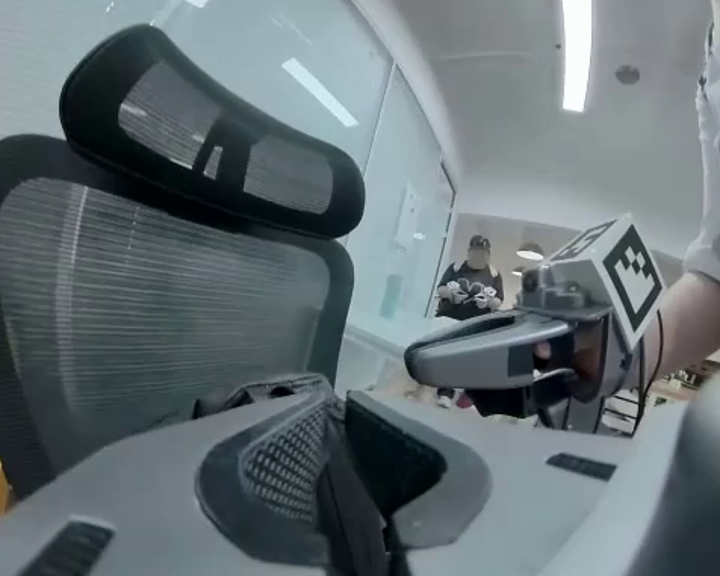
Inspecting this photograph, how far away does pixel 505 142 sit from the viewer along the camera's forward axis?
8.655 ft

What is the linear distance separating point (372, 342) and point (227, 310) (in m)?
0.634

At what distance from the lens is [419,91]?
1.410 metres

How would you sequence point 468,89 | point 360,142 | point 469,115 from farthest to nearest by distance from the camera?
1. point 469,115
2. point 468,89
3. point 360,142

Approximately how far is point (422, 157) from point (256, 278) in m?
1.893

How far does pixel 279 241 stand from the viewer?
32.3 centimetres

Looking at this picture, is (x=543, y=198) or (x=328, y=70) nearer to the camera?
(x=328, y=70)

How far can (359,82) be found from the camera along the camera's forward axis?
933 mm

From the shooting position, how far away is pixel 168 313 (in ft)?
0.676

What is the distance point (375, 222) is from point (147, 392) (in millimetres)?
1305

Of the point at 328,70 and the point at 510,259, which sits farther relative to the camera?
the point at 510,259

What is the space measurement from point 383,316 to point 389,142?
1061 millimetres

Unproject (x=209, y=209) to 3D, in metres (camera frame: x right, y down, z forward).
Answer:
(-0.168, -0.089, 0.217)

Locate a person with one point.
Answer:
(471, 283)

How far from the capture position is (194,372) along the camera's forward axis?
0.231 m

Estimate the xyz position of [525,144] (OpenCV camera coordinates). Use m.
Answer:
(2.322, -1.944, 2.490)

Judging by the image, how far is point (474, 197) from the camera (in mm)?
2816

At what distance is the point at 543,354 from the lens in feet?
0.398
